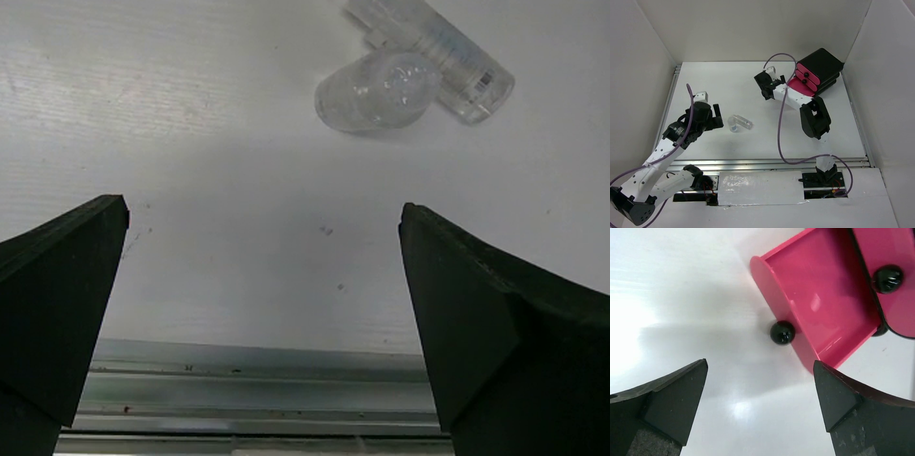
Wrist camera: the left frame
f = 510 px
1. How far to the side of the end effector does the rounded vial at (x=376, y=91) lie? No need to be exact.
Centering the tool tip on the rounded vial at (x=376, y=91) calls for a sideways translation of 5 cm to the right.
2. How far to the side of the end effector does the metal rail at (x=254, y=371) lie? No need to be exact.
Centering the tool tip on the metal rail at (x=254, y=371) calls for a sideways translation of 1 cm to the left.
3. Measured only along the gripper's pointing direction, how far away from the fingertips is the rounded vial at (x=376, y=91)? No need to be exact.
The remaining forward travel before the fingers are even with the rounded vial at (x=376, y=91) is 9 cm.
